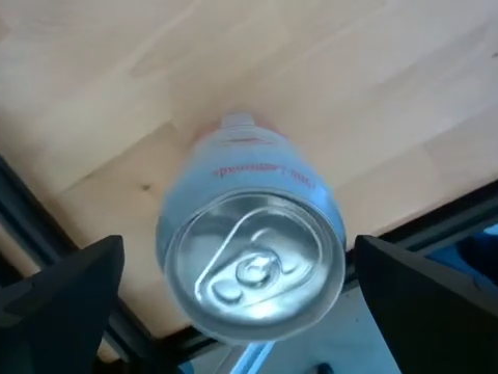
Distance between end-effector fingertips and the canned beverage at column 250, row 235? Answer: approximately 0.008 m
